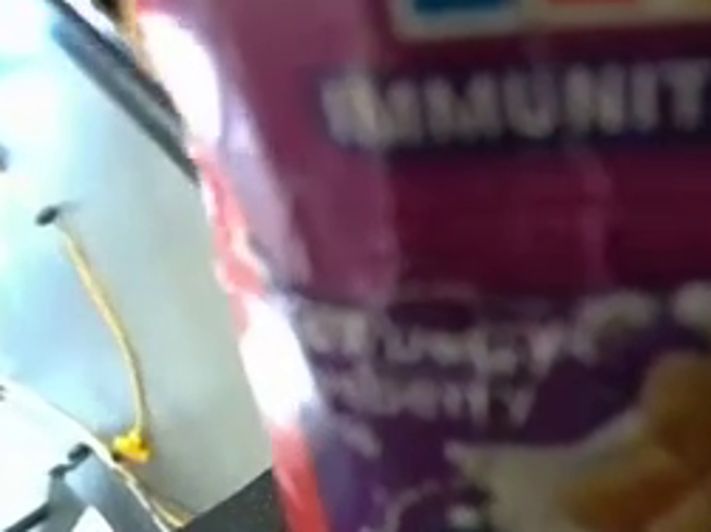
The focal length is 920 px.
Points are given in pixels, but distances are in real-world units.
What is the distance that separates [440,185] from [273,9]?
15 millimetres

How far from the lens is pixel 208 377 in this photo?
253.8cm

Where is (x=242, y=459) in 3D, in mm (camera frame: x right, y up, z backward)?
(-296, -526, -2607)

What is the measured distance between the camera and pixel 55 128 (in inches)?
99.41

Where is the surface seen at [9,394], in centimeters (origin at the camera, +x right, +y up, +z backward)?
(-118.8, -44.7, -346.8)

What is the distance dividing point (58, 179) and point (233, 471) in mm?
930

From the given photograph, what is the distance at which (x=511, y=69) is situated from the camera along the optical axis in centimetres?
5.3

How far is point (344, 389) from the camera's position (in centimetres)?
6.5

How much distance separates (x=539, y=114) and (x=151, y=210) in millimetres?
2392

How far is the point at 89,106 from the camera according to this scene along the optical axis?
2376 millimetres

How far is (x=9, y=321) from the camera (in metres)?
3.214

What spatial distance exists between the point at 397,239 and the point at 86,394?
10.349ft

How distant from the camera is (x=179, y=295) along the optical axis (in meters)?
2.464

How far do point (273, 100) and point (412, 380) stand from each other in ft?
0.068

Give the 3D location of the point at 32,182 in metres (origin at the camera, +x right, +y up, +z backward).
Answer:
(-0.884, 0.237, -2.724)

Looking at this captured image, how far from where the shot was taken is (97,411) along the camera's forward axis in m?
3.063

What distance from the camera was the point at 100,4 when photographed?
0.343 meters

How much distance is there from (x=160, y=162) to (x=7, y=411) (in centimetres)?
165.2
